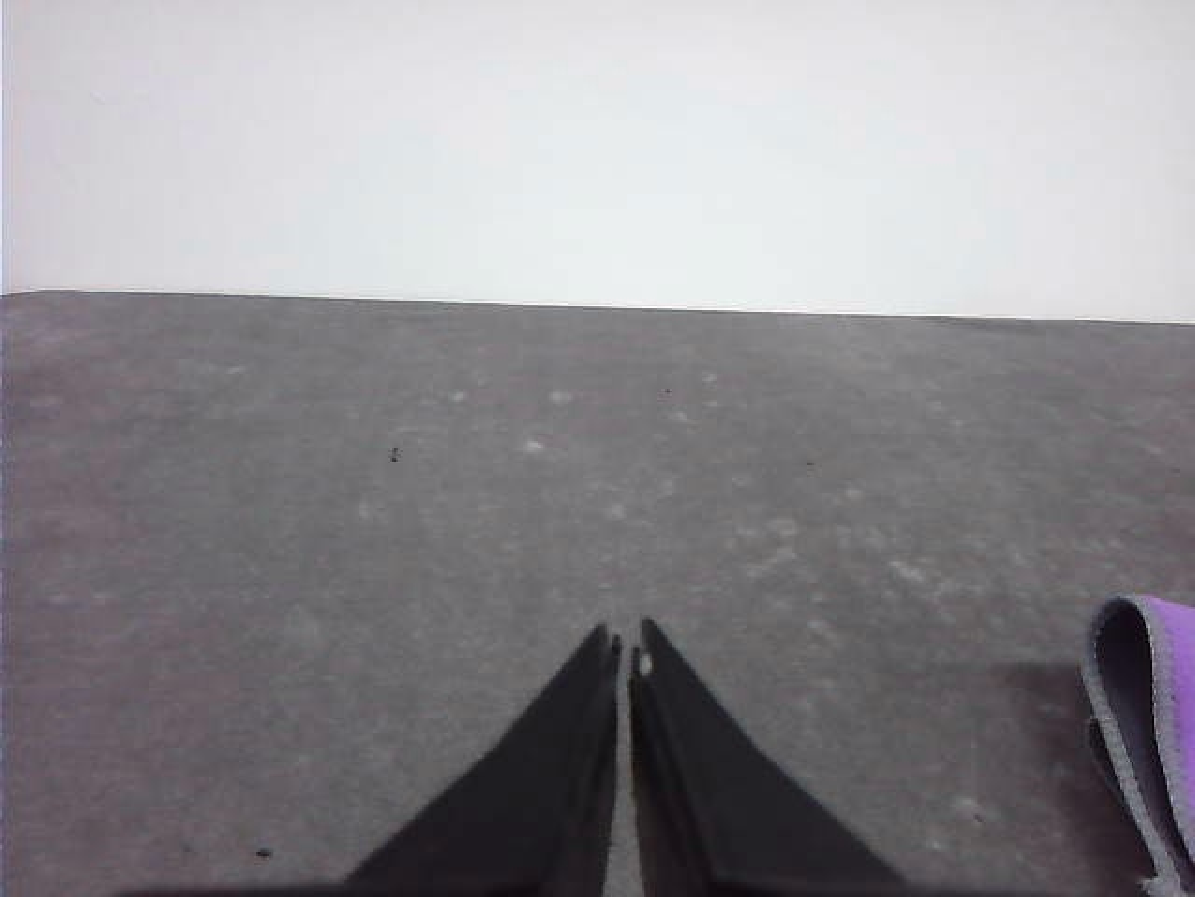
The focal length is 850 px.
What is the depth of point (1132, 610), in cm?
29.5
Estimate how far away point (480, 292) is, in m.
0.727
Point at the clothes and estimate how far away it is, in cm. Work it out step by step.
Position in the image: (1143, 718)
Edge pixels: (1138, 597), (1138, 836)
Size in the image = 836 − 597 = 239 px
Real size ≈ 7.8 cm
Distance = focal length × real size / size in the image = 850 × 7.8 / 239 = 27.7 cm
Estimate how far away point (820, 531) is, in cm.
42.7
